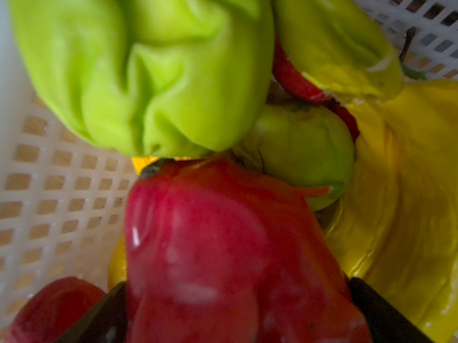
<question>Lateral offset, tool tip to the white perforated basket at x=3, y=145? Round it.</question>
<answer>The left/right gap between the gripper fingers and the white perforated basket at x=3, y=145 measures 8cm to the left.</answer>
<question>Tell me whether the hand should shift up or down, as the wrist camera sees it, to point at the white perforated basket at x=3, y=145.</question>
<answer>In this camera frame, the fingers aim at the white perforated basket at x=3, y=145 once they move up.</answer>
